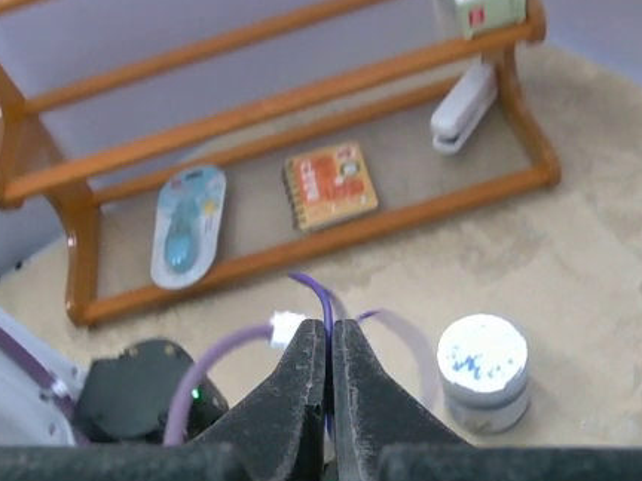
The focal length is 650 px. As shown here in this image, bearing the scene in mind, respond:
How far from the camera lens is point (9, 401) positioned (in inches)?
12.40

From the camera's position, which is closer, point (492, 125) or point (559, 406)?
point (559, 406)

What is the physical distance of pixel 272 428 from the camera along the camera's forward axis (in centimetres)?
8.3

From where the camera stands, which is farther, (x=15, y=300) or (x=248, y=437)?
(x=15, y=300)

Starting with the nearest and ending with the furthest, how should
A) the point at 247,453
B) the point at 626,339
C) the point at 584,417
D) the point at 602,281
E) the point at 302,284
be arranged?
the point at 247,453 < the point at 584,417 < the point at 626,339 < the point at 602,281 < the point at 302,284

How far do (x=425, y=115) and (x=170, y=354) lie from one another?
18.72 inches

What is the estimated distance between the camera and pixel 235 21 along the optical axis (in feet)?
2.408

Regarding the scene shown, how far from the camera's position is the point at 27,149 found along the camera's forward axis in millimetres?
621

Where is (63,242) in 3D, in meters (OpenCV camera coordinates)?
(-0.298, 0.003, 0.752)

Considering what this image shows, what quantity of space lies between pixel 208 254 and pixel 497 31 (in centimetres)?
33.3

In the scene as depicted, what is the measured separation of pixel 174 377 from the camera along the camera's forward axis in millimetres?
325

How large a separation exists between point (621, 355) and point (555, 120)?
283 millimetres

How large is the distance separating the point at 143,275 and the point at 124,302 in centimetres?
4.8

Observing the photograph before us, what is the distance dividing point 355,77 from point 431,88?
0.664ft

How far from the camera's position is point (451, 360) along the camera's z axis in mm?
454

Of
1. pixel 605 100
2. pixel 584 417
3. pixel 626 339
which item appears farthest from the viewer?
pixel 605 100

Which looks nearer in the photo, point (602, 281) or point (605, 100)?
point (602, 281)

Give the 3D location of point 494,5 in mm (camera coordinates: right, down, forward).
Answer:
(139, -189, 521)

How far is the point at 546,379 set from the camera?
0.499 m

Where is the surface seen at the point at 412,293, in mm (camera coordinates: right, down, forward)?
(83, 48, 583)

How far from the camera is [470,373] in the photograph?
444 millimetres

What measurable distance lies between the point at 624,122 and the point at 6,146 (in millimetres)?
599

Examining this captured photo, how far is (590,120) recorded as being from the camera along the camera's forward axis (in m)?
0.664
